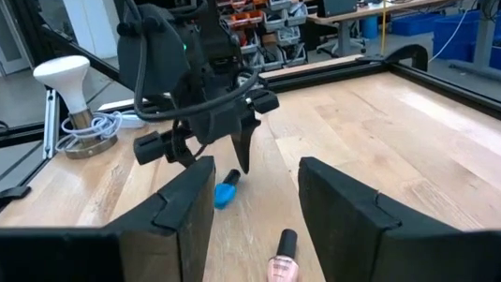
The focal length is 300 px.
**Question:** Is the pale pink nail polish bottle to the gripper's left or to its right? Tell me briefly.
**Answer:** For the pale pink nail polish bottle, it's right.

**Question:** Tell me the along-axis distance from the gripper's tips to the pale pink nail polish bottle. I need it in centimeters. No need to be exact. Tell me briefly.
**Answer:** 9 centimetres forward.

